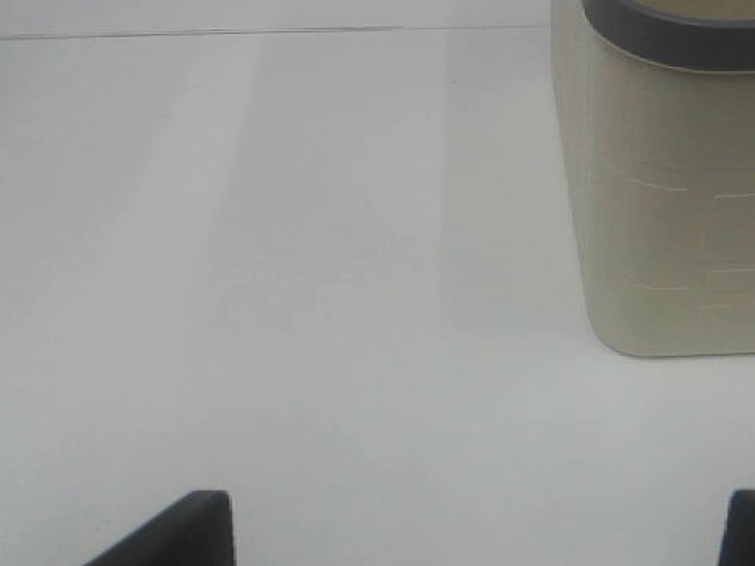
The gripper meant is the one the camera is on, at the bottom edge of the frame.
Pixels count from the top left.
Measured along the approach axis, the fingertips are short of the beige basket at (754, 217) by 0.262 meters.
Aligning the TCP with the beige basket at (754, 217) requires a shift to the right.
